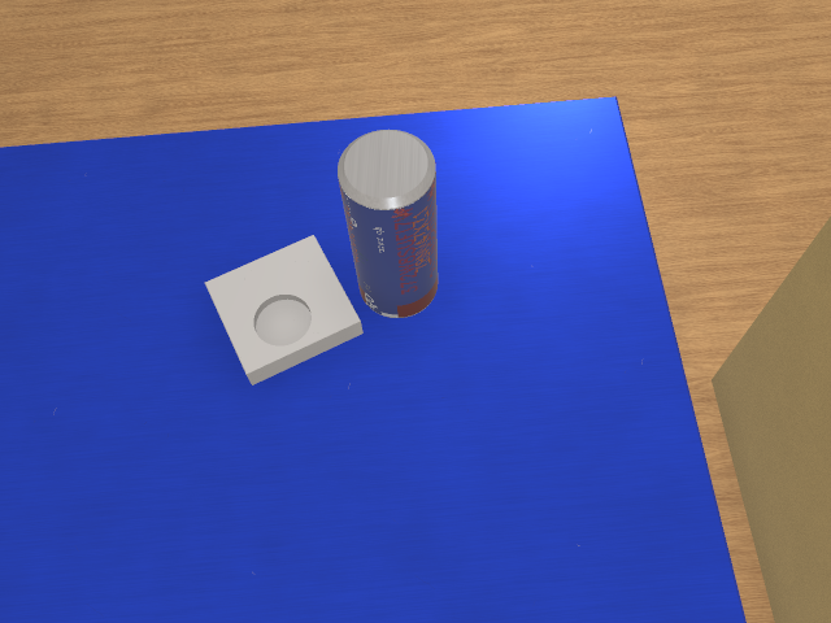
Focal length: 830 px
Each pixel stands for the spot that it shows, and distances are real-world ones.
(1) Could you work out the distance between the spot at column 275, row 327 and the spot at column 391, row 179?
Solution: 14.9 cm
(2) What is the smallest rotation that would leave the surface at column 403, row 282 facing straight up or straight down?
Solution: 90 degrees
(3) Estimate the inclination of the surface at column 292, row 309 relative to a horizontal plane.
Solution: 1 degree
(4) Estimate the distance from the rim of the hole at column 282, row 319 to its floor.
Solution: 0.7 cm
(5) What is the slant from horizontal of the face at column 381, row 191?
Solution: 1 degree
